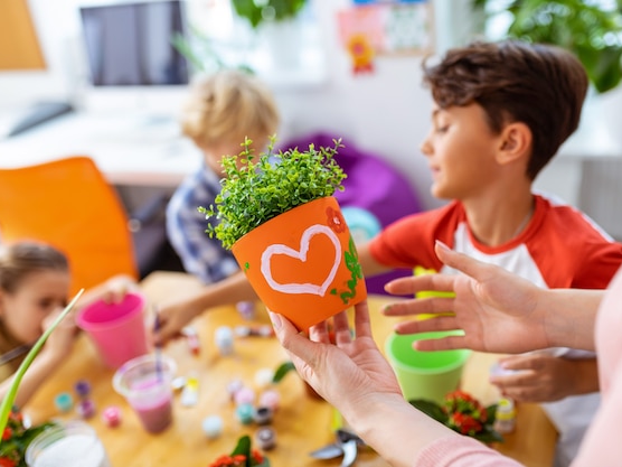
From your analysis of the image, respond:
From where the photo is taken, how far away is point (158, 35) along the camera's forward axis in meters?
2.66

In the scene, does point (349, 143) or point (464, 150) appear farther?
point (349, 143)

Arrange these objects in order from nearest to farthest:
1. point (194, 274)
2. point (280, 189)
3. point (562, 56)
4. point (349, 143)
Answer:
point (280, 189)
point (562, 56)
point (194, 274)
point (349, 143)

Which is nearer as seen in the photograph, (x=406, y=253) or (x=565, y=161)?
(x=406, y=253)

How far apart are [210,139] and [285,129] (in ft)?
3.60

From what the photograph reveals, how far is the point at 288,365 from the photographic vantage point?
109cm

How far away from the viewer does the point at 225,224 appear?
0.71 meters

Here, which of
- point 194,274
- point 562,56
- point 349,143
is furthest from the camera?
point 349,143

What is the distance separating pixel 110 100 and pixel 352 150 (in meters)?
1.26

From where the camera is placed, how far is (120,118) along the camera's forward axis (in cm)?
304

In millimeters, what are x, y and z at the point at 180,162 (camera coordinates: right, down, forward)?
(-525, -284, 2359)

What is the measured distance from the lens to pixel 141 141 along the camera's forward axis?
8.78ft

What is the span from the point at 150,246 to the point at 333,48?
3.83 feet

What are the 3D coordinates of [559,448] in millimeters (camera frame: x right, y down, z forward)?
(419, 362, 971)

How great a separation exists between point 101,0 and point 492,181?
259 cm

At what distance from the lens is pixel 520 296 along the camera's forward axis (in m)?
0.82

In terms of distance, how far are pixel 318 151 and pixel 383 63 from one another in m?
1.78

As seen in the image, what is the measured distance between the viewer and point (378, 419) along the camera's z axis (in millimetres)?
685

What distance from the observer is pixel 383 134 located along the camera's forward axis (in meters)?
2.57

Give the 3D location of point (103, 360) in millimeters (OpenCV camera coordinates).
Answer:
(-428, 261, 1211)

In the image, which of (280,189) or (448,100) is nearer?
(280,189)

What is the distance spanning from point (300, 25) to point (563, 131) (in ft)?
5.85

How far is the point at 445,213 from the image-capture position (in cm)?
125
